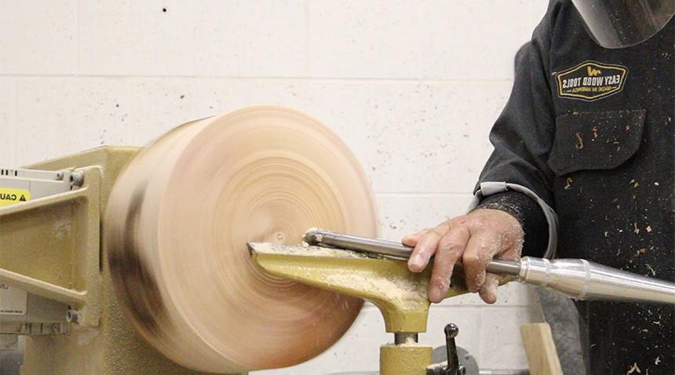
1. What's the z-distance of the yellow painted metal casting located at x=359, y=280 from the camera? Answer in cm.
Depth: 128.3 centimetres.
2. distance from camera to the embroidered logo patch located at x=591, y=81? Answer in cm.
Depth: 162.1 centimetres.
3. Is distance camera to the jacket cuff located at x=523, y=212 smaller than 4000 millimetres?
yep
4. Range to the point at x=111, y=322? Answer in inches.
Close to 53.3 inches.
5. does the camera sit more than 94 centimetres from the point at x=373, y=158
yep
